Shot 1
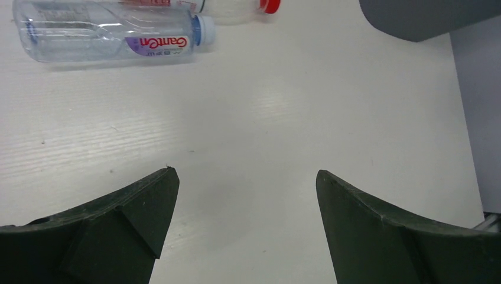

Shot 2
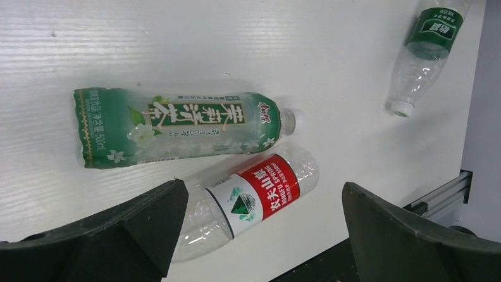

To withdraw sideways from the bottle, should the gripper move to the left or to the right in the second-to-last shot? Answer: right
